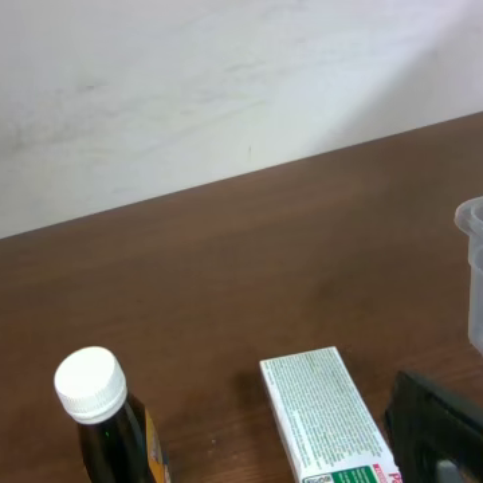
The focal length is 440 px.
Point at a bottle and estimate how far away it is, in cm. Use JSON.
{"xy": [118, 440], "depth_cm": 18.4}
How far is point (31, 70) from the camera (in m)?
0.55
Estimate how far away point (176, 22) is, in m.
0.54
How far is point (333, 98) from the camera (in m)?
0.60
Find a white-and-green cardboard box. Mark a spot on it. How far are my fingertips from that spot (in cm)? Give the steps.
Where the fingertips would meet: at (176, 397), depth ≈ 9.5 cm
White-and-green cardboard box: at (336, 448), depth ≈ 22.8 cm
Forward = object depth - fingertip depth = 22.8 - 9.5 = 13.3 cm
Right of the fingertips ≈ 8.3 cm
Down from the fingertips ≈ 7.5 cm
Distance = √(forward² + right² + down²) = √(13.3² + 8.3² + 7.5²) = 17.4 cm
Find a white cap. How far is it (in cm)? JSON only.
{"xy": [89, 374], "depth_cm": 17.4}
